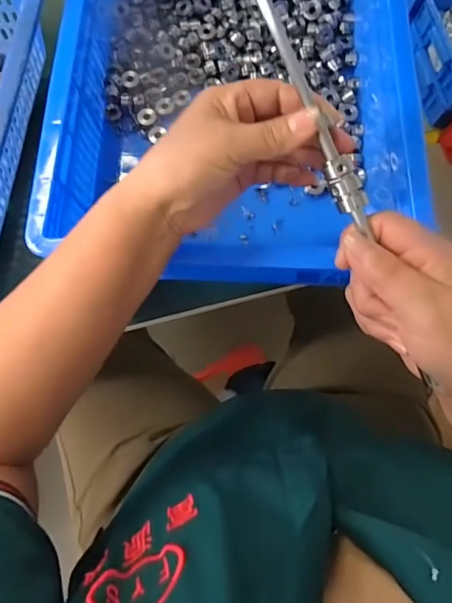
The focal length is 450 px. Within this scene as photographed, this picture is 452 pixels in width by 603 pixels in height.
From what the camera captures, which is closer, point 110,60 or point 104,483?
point 110,60

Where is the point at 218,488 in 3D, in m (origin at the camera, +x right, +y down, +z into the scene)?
(-0.005, 0.095, 0.271)

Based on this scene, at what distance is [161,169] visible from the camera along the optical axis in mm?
259

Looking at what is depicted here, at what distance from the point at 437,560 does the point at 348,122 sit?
14.21 inches

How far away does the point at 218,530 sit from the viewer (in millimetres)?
241

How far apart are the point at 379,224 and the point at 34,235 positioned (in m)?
0.247

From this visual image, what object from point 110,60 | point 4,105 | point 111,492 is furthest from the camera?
point 111,492

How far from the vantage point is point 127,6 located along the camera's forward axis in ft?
1.460

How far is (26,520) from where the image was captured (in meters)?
0.278

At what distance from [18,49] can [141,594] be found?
14.94 inches

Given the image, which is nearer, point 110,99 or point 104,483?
point 110,99

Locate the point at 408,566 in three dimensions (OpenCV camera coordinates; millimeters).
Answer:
(73, 102, 214)

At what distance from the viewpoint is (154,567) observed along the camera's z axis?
0.794 ft

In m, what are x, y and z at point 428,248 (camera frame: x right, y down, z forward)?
(0.117, -0.035, 0.268)

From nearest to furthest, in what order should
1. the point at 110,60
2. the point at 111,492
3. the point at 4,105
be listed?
the point at 4,105, the point at 110,60, the point at 111,492

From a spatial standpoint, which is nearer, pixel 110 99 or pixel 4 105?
pixel 4 105

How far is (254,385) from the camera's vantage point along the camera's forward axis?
2.317 feet

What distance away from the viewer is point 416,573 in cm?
21.2

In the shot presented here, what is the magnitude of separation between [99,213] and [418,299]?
0.191 meters

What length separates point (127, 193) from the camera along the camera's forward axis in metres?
0.269

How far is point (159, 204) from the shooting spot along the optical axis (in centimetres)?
26.6

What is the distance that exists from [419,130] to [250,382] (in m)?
0.457

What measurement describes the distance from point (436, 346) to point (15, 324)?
9.51 inches
